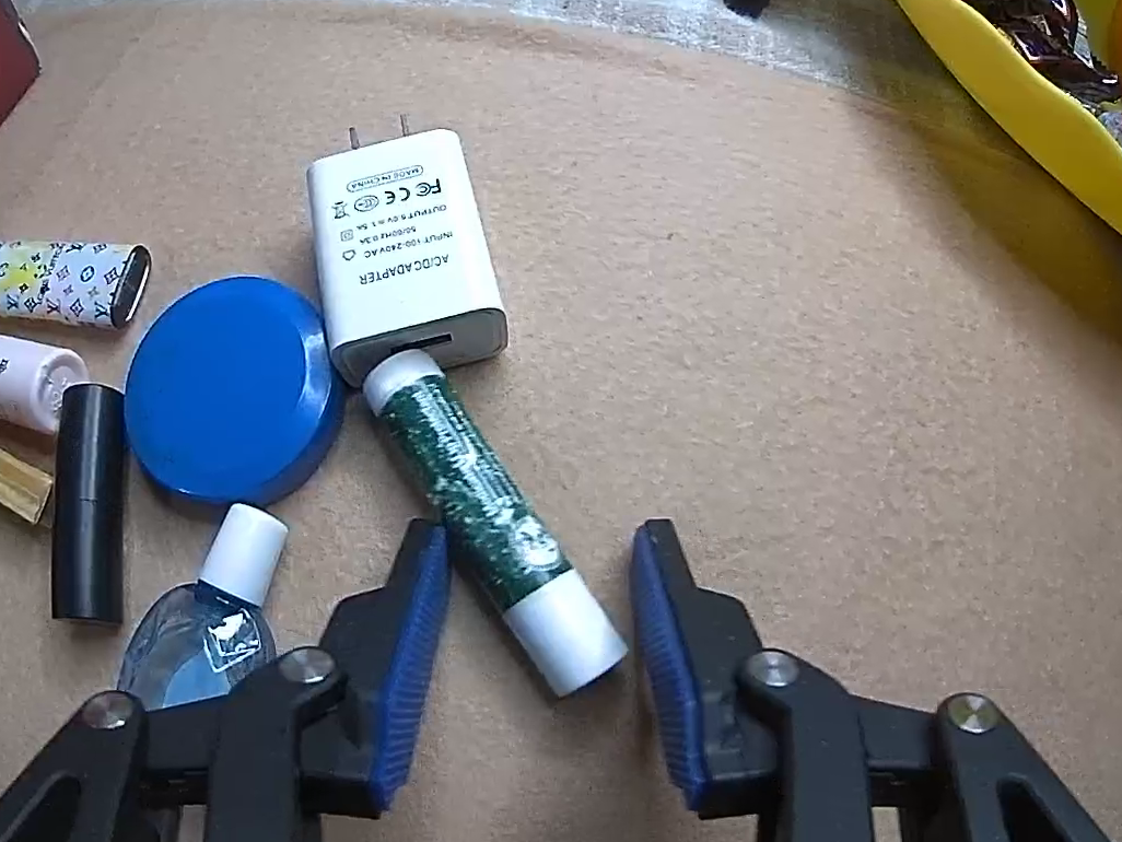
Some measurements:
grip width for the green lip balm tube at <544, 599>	1.6 centimeters.
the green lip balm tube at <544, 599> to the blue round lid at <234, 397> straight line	7.1 centimeters.
